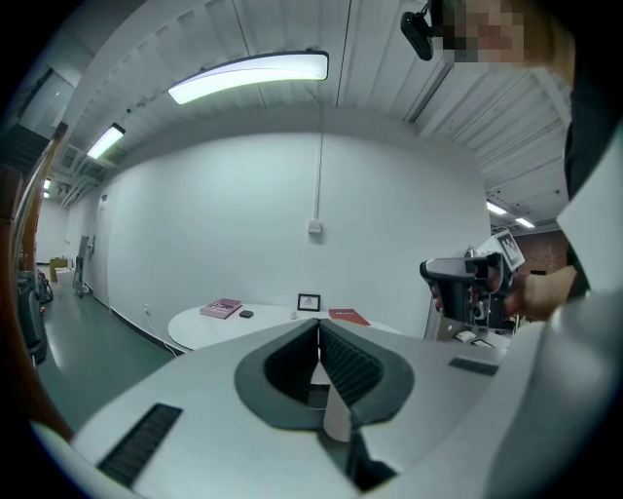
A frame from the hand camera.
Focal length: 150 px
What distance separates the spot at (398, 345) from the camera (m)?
Approximately 0.065 m.
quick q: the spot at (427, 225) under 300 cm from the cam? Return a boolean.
true
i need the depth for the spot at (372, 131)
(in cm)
About 109.7 cm from the camera.
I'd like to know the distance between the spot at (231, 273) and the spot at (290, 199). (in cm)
Roughly 71.2 cm in a straight line.
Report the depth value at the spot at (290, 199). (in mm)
I'd say 1048 mm.
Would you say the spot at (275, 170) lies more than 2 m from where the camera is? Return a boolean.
false
